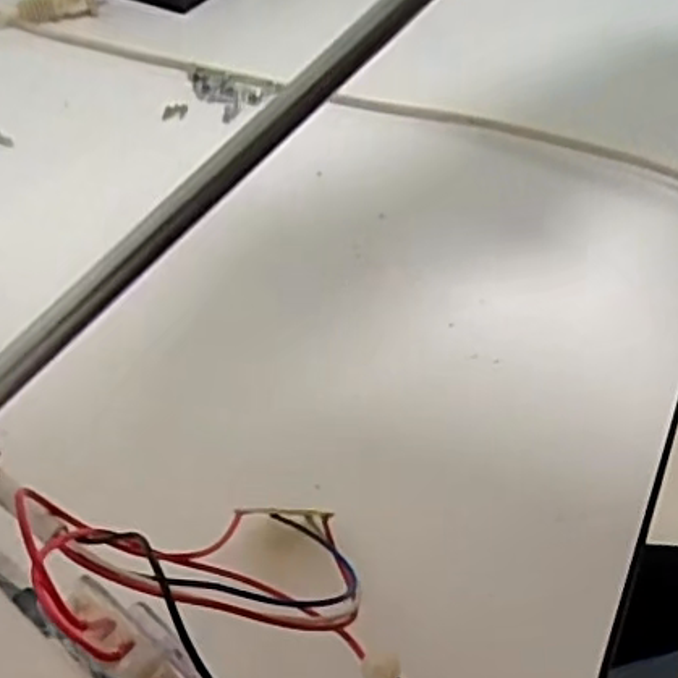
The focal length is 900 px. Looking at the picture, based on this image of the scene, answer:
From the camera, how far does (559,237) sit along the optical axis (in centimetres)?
42.0

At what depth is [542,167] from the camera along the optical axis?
1.480ft

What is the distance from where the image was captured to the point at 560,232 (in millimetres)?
423

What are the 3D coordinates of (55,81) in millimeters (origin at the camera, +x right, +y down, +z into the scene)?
(-151, -134, 501)

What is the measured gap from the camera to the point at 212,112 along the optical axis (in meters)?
0.48

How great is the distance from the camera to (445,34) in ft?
1.78

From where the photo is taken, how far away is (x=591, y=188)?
0.44 metres

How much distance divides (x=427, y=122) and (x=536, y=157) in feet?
0.19

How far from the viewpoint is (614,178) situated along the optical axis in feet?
1.45

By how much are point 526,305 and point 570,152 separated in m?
0.11

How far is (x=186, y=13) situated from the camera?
1.844 feet

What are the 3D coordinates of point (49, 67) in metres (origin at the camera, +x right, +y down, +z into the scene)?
(-0.158, -0.146, 0.515)

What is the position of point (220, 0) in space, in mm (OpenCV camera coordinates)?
(-73, -205, 590)

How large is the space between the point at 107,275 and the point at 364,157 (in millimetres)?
342

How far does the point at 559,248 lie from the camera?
414mm
